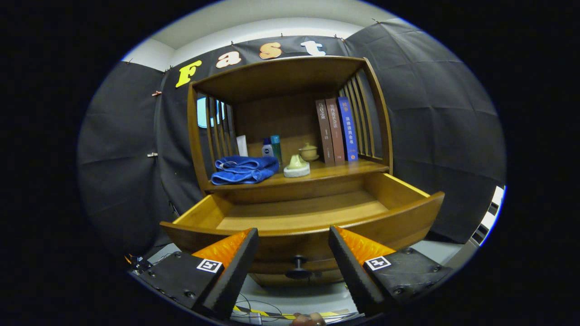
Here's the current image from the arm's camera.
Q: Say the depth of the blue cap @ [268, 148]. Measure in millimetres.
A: 633 millimetres
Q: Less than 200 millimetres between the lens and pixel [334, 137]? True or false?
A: false
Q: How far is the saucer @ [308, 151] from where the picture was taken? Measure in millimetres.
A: 583 millimetres
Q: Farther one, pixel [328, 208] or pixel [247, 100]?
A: pixel [247, 100]
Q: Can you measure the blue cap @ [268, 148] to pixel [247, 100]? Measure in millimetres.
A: 287 millimetres
